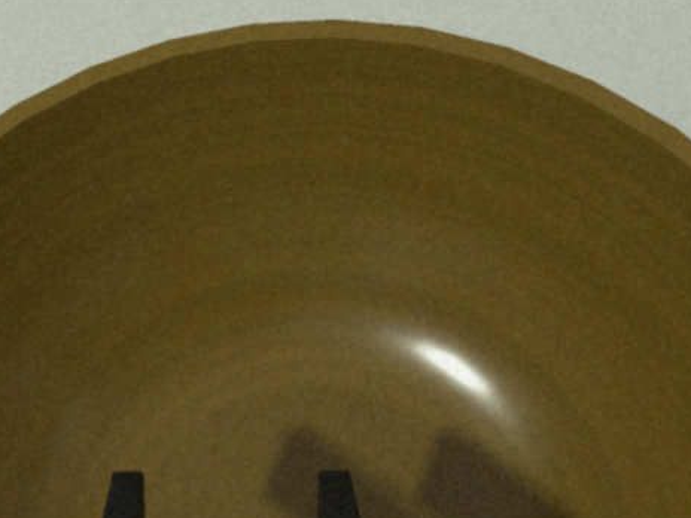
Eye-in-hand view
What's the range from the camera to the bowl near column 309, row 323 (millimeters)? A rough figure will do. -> Estimated at 156 millimetres.
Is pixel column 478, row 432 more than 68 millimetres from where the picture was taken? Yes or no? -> Yes.
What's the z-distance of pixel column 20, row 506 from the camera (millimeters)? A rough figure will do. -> Close to 141 millimetres.
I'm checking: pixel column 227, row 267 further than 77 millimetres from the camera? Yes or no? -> Yes.
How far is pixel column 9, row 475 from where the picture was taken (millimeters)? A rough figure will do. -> About 141 millimetres from the camera.
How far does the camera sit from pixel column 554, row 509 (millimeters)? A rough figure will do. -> I'd say 145 millimetres.
